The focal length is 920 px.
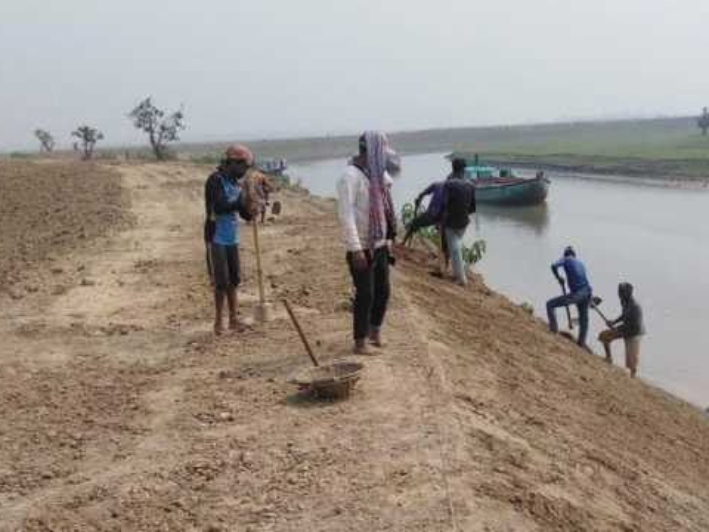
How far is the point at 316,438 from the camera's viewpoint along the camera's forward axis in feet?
17.4

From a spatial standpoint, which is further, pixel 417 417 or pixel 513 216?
pixel 513 216

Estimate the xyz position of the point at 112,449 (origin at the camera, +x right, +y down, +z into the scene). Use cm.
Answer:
(-145, 110, 556)

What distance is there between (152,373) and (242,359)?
0.70 meters

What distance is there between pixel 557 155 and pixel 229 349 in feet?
226

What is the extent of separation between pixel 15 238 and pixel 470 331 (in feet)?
34.4

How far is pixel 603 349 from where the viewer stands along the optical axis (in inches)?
517

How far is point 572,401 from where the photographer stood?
7.34 metres

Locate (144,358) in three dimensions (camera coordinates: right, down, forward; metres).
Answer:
(-1.73, 0.76, 7.60)

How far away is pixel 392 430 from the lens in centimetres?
530

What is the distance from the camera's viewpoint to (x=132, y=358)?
25.0 ft

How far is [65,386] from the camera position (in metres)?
6.93

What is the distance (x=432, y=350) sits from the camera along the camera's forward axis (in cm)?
692

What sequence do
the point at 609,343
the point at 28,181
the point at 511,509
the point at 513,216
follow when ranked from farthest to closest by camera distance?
the point at 513,216
the point at 28,181
the point at 609,343
the point at 511,509

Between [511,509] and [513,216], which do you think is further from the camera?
[513,216]

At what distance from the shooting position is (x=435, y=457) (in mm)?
4892

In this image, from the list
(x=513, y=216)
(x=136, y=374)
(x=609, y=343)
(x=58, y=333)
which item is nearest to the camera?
(x=136, y=374)

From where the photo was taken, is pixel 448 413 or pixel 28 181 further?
pixel 28 181

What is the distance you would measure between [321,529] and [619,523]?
1687 mm

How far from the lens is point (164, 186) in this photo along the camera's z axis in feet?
87.0

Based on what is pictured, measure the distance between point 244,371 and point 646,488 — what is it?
2.90 metres

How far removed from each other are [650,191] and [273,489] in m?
43.3

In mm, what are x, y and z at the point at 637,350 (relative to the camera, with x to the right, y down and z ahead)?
(3547, 1065, 11433)
